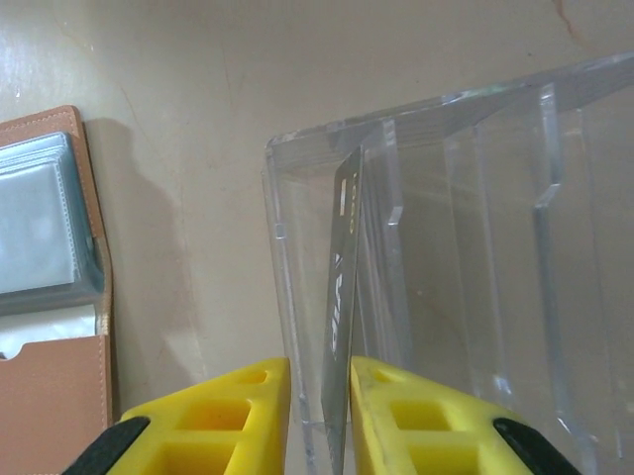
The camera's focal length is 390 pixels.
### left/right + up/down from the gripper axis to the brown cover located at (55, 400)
0.118 m to the left and 0.070 m down

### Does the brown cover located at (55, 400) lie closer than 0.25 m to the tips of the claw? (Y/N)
Y

